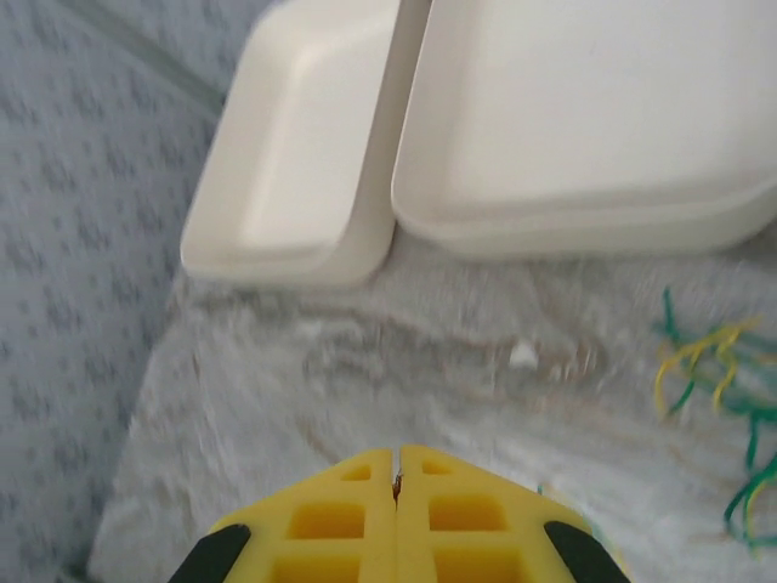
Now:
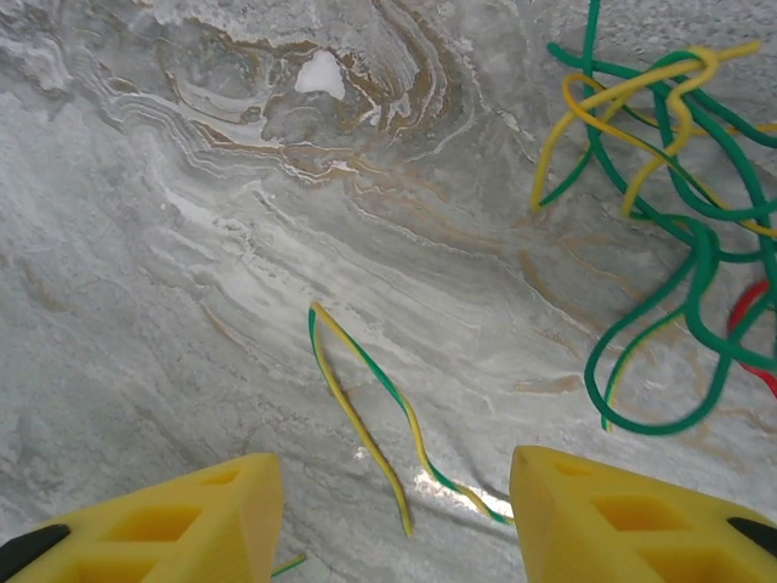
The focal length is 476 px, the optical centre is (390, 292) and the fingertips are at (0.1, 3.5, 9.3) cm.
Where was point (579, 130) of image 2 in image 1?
[681, 368]
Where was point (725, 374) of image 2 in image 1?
out of view
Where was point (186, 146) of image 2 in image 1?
[451, 400]
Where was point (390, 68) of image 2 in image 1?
[562, 346]
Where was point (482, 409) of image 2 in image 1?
[668, 561]
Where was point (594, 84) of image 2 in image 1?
[679, 344]
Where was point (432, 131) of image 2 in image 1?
[593, 377]
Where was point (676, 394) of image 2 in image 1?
out of view
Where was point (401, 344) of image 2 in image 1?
[602, 511]
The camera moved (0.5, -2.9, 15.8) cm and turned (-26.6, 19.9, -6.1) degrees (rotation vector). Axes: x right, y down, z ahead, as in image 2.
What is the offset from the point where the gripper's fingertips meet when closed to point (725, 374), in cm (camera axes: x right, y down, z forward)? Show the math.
In image 1: out of view, so can't triangulate
Estimated depth ≈ 16.1 cm
Right of the camera ≈ 11.5 cm
Down from the camera ≈ 2.8 cm
From the fingertips = (right, down, depth) − fingertips = (11.5, 2.8, 16.1) − (0.1, 3.5, 9.3) = (11.4, -0.7, 6.8) cm
If I closed now, would that point be between the fingertips? no
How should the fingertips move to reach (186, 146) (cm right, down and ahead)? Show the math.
In image 1: (451, 400)
Lens distortion: small
With the camera's turn undone = (451, 400) rotated by (26.6, -19.9, 6.1) degrees = (281, 170)
Disparity in x = 281 − 186 = 95 px
Pixels from centre = 281 − 390 = -109 px
Depth = (focal length × move right − pixels from centre × move ahead) / disparity = (476 × 0.5 − (-109) × 15.8) / 95 = (238 − (-1722.2)) / 95 = 1960.2 / 95 = 20.6 cm
Right of the camera = (x − centre x) × depth / focal length = (186 − 390) × 20.6 / 476 = -8.8 cm
Down from the camera = (y − centre y) × depth / focal length = (146 − 292) × 20.6 / 476 = -6.3 cm
From the fingertips = (right, down, depth) − fingertips = (-8.8, -6.3, 20.6) − (0.1, 3.5, 9.3) = (-8.9, -9.8, 11.3) cm
If I closed now, would that point be between the fingertips? no
